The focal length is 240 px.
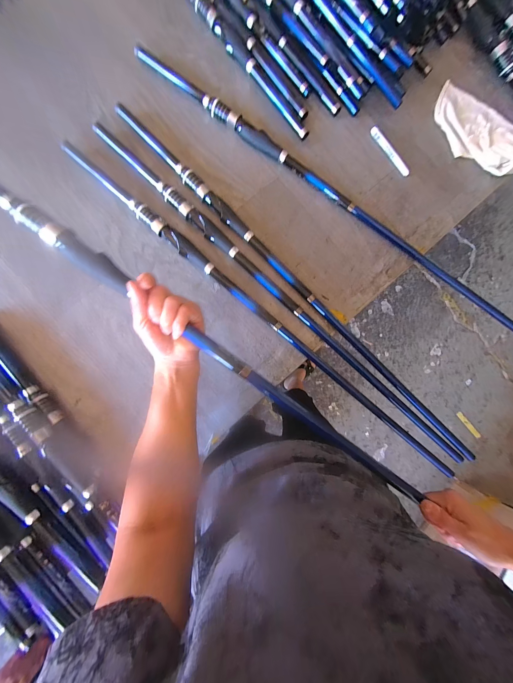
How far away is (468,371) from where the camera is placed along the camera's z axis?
1.37 metres

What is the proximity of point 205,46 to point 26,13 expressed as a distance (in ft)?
1.09

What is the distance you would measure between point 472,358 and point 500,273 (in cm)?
54.9

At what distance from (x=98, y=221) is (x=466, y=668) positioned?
66.3 cm

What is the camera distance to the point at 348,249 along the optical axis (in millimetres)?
501

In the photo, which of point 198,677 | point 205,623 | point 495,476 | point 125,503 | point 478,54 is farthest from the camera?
point 495,476

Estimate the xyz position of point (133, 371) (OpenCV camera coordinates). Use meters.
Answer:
(-0.227, 0.056, 0.451)

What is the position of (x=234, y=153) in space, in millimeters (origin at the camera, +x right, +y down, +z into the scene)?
(-43, -369, 478)

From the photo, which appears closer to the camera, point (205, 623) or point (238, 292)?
point (205, 623)

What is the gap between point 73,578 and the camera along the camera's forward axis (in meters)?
0.41

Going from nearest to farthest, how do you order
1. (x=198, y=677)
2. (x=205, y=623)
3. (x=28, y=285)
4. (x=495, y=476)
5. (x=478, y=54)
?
(x=198, y=677), (x=205, y=623), (x=28, y=285), (x=478, y=54), (x=495, y=476)

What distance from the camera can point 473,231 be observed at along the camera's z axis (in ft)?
4.65

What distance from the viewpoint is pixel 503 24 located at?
0.52 m

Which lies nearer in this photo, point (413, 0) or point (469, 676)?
point (469, 676)

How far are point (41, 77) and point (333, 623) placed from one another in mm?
860

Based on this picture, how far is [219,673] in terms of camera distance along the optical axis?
0.417 feet

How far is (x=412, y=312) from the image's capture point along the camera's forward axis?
1.35 metres

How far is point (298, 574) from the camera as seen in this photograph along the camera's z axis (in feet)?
0.55

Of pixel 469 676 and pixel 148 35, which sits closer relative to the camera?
pixel 469 676

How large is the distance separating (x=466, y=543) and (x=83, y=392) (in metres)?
0.62

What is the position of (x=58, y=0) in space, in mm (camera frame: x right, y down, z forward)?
(-370, -636, 454)

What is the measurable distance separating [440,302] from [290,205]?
51.00 inches

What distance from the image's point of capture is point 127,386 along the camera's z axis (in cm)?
44.6
